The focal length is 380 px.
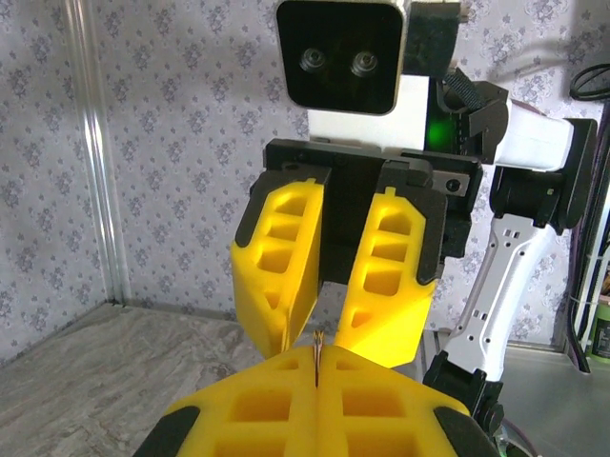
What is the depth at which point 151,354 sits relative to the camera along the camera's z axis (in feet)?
2.29

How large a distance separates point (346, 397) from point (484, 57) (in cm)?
71.3

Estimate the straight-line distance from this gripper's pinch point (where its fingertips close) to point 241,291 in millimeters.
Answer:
39

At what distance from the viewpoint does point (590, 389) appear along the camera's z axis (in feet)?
2.05

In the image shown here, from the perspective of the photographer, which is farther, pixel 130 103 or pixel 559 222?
pixel 130 103

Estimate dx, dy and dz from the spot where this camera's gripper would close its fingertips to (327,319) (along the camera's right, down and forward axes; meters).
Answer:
(0.039, 0.170, 0.755)

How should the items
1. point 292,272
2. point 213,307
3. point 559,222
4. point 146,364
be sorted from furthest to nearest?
1. point 213,307
2. point 146,364
3. point 559,222
4. point 292,272

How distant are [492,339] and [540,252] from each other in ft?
0.38

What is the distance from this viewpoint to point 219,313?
2.999 feet

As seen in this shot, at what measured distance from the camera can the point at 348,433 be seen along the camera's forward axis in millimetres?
57

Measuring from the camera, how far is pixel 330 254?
17.7 cm

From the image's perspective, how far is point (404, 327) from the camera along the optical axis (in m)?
0.11

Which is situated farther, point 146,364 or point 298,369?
point 146,364

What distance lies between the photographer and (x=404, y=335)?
11.3cm

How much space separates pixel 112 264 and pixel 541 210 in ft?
2.97

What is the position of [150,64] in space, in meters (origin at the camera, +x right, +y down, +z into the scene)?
(-0.334, -0.346, 0.777)

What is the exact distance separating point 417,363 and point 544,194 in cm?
39.9

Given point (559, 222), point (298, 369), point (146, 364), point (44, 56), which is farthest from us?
point (44, 56)

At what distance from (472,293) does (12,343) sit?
31.93 inches

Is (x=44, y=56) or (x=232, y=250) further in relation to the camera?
(x=44, y=56)

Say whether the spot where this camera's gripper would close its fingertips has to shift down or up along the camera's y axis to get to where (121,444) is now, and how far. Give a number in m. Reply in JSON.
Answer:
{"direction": "down", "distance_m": 0.261}

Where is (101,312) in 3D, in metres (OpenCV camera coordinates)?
(-0.476, 0.191, 0.848)

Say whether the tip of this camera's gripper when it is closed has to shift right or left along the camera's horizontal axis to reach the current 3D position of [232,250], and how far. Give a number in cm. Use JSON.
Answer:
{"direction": "left", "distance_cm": 2.7}

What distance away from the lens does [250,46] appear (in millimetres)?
723

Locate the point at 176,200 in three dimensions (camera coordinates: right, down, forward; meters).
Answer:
(-0.304, -0.066, 0.854)

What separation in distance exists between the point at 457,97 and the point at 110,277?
0.93 m

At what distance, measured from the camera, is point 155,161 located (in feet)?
2.75
